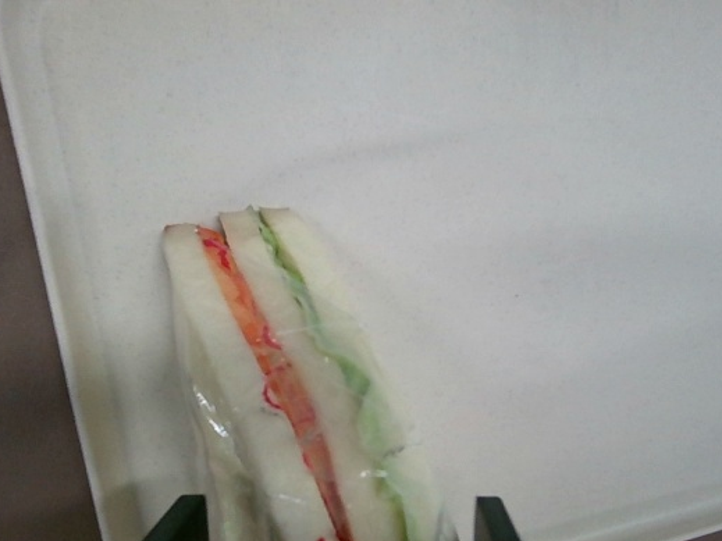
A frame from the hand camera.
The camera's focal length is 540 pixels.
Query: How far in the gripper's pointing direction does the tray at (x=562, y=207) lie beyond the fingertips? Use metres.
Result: 0.086
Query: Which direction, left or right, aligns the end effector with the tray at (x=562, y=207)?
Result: right
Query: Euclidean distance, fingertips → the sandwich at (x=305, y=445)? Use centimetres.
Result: 3.4
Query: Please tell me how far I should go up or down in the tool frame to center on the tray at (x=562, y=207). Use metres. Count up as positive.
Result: 0.097
